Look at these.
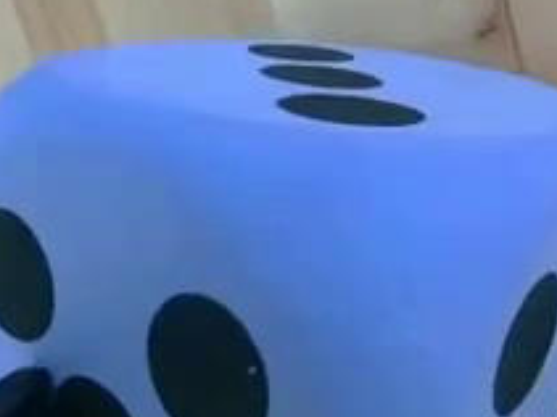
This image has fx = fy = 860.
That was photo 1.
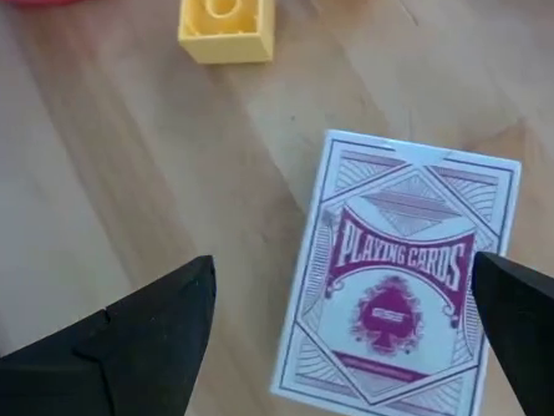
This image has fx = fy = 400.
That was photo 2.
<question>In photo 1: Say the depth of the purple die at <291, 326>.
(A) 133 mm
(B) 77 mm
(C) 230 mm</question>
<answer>B</answer>
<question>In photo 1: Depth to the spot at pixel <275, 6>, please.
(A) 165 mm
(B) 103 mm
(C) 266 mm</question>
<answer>A</answer>
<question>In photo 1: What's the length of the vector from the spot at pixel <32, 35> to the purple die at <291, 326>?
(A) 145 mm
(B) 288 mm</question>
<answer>A</answer>
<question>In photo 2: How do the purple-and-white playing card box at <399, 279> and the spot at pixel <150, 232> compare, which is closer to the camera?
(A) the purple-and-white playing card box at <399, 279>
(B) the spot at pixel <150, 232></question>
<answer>A</answer>
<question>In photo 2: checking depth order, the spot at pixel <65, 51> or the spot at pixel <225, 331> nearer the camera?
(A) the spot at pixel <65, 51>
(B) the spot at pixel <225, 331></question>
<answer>B</answer>
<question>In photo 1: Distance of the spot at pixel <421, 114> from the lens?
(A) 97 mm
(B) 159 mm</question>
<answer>A</answer>
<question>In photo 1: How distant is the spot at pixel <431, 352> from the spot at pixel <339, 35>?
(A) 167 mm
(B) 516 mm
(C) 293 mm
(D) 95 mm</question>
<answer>D</answer>
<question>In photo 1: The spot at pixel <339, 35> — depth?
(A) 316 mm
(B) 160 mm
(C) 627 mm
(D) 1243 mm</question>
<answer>B</answer>
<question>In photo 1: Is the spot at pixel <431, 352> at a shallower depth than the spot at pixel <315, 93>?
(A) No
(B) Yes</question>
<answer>B</answer>
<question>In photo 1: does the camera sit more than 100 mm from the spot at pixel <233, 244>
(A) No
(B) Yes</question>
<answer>A</answer>
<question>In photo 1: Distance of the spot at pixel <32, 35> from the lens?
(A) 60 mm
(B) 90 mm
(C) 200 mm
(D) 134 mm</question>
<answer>C</answer>
